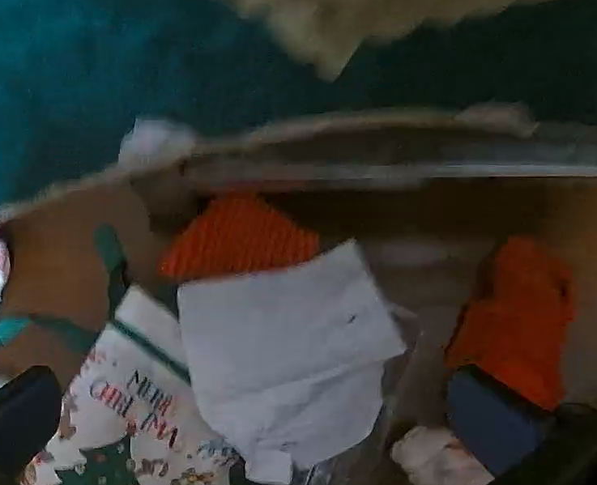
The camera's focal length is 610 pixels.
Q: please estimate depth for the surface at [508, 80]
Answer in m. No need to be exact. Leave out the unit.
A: 0.19
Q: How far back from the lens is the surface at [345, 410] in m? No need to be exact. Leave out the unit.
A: 0.37
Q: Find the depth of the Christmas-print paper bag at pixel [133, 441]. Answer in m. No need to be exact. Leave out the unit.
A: 0.34
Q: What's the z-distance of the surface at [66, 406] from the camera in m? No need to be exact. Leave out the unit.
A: 0.33
